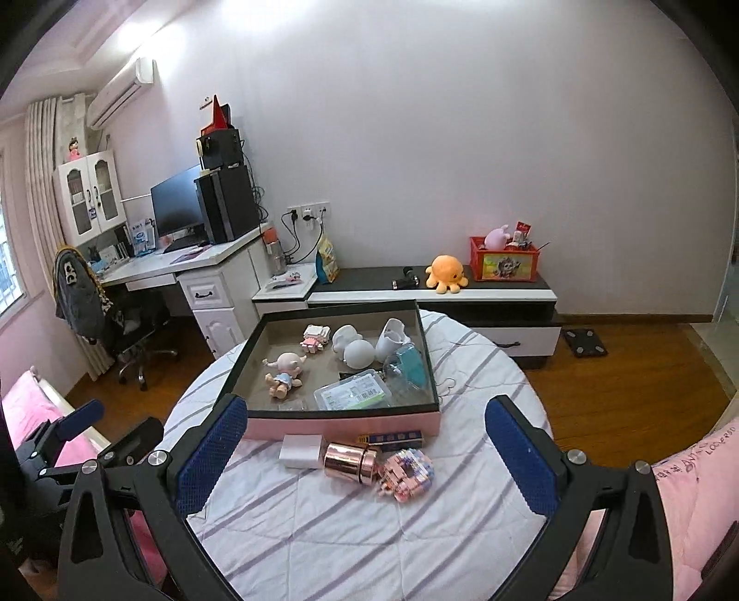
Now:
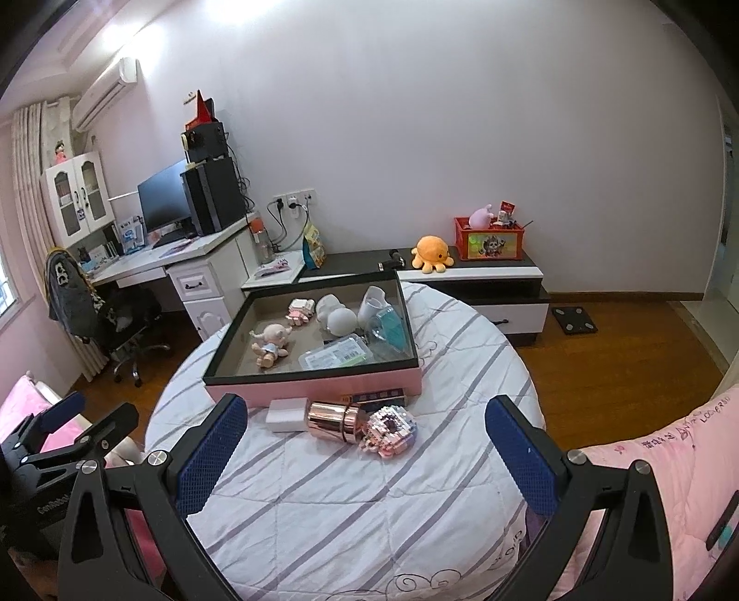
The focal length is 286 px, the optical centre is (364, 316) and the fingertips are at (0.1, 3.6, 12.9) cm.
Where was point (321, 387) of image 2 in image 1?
[338, 426]
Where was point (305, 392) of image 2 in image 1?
[321, 430]
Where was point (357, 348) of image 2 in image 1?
[375, 386]
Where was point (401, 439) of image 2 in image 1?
[418, 485]
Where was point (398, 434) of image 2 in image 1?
[415, 479]
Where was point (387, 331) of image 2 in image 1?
[406, 368]
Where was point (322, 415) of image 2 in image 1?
[338, 456]
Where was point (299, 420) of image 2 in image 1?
[313, 458]
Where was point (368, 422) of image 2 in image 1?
[385, 465]
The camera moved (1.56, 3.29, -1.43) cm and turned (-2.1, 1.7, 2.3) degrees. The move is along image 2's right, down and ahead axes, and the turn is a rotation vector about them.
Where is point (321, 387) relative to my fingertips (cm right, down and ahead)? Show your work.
In image 1: (338, 426)
Lens distortion: too large to triangulate
Estimated depth ≈ 32.6 cm
Right of the camera ≈ -5.0 cm
Down from the camera ≈ 8.3 cm
Offset = (right, down, depth) - fingertips = (-5.0, 8.3, 32.6) - (0.1, 3.6, 12.9) = (-5.1, 4.7, 19.7) cm
Is that point where the fingertips would close? no
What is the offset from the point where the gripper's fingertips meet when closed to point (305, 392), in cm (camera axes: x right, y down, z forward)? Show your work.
In image 1: (321, 430)
Lens distortion: too large to triangulate
Estimated depth ≈ 33.0 cm
Right of the camera ≈ -7.0 cm
Down from the camera ≈ 9.1 cm
Offset = (right, down, depth) - fingertips = (-7.0, 9.1, 33.0) - (0.1, 3.6, 12.9) = (-7.1, 5.5, 20.1) cm
Is that point where the fingertips would close? no
